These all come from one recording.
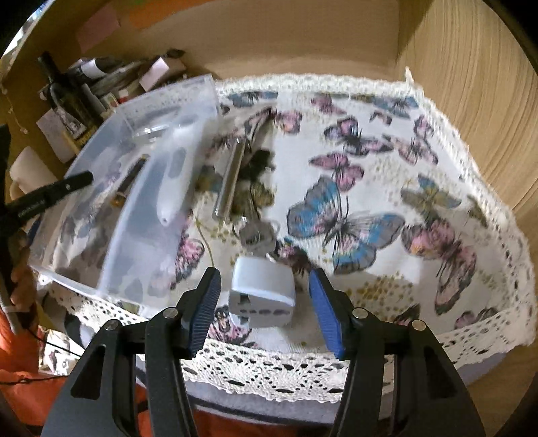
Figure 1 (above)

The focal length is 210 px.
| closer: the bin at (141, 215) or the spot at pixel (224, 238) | The bin at (141, 215) |
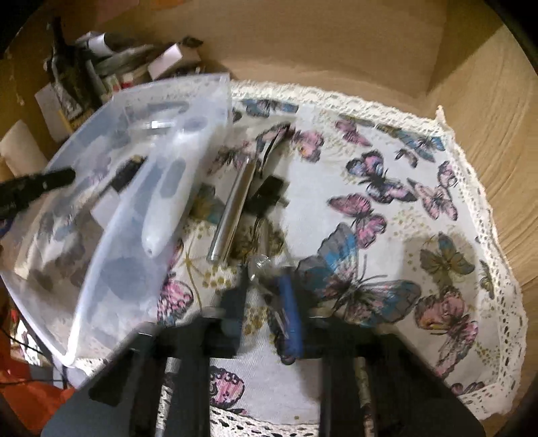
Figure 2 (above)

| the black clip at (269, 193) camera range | 17.5 cm |
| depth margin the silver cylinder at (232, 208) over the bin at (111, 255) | 7.7 cm |
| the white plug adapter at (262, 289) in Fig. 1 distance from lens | 10.3 cm |
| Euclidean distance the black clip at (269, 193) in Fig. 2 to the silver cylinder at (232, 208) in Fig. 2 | 3.7 cm |
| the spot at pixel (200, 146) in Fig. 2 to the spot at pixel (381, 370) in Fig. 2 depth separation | 12.6 cm |
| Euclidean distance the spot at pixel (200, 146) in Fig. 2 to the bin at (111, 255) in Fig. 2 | 12.9 cm |
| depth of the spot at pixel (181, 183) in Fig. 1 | 18.4 cm |
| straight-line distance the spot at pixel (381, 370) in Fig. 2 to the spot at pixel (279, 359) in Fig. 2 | 7.3 cm |
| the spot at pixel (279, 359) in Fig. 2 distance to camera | 10.6 cm |
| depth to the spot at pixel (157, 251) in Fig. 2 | 13.7 cm |
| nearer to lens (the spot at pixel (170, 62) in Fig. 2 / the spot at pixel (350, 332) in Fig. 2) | The spot at pixel (350, 332) in Fig. 2 |
